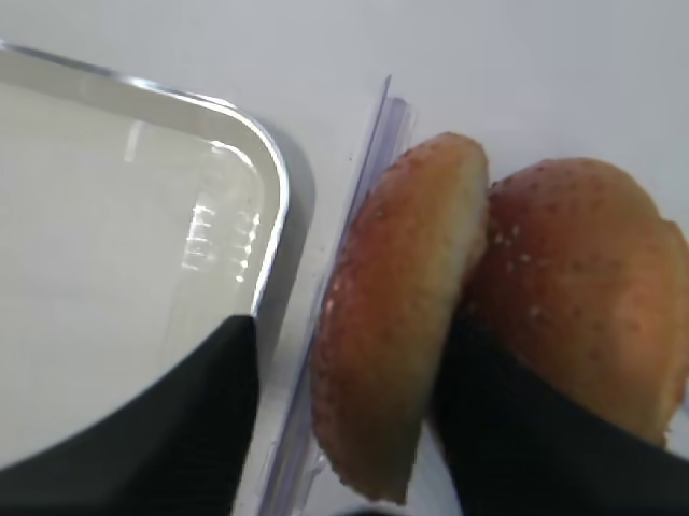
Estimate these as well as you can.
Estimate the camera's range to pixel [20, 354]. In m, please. Roughly 0.184 metres from the viewpoint.
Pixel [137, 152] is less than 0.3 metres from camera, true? Yep
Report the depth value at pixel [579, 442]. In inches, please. The camera is 2.7 inches from pixel [579, 442].
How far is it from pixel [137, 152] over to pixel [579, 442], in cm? 16.6 centimetres
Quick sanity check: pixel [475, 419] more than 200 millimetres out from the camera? Nope
